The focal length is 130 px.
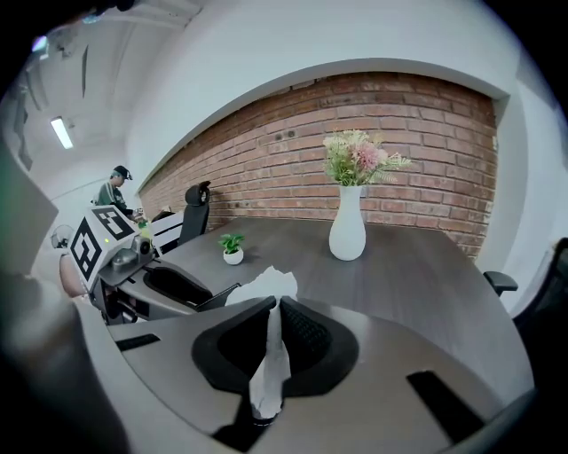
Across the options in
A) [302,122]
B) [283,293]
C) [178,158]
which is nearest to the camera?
[283,293]

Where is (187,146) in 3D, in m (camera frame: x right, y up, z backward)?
(-0.811, 0.721, -0.895)

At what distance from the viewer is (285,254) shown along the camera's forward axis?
0.422 m

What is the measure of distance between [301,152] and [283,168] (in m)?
0.120

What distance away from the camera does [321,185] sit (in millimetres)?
595

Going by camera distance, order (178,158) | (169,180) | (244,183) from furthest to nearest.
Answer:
1. (169,180)
2. (178,158)
3. (244,183)

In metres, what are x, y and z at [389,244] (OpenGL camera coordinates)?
(0.362, -0.046, -0.385)

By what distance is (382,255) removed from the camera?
0.340 metres

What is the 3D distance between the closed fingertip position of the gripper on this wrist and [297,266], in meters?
0.264

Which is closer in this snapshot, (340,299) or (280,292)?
(280,292)

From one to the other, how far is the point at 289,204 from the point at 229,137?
57.1 cm

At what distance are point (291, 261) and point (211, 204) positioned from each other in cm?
92.6

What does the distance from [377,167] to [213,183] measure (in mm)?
1021

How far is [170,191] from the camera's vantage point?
132.5 cm

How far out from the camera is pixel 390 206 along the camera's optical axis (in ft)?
1.585

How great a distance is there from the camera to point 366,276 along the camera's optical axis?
28.6cm

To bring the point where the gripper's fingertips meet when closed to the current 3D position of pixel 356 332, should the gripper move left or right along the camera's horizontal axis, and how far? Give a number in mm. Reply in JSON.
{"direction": "right", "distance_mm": 43}

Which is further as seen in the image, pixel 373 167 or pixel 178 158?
pixel 178 158

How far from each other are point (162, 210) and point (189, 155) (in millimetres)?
1377

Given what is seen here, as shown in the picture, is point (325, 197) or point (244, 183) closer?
point (325, 197)

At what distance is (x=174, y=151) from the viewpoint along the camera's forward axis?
34.68 inches

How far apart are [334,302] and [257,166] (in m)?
0.728

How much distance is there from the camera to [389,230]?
18.16 inches

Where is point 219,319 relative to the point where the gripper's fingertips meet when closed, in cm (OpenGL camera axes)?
(-2.9, 0.2, 4.1)

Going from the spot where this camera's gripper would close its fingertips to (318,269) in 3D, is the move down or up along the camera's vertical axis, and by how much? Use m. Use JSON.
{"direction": "down", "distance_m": 0.048}

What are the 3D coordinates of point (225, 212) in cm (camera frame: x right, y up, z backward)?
(-42.9, 14.0, -96.7)

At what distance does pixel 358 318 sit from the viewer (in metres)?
0.065
